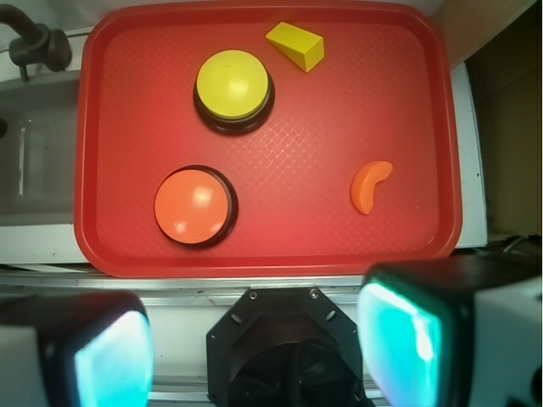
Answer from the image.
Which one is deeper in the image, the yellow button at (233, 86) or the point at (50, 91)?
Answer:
The point at (50, 91)
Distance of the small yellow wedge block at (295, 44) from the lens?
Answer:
293 mm
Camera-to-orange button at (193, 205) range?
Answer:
266 mm
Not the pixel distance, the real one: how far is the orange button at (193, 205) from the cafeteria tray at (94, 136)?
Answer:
147 mm
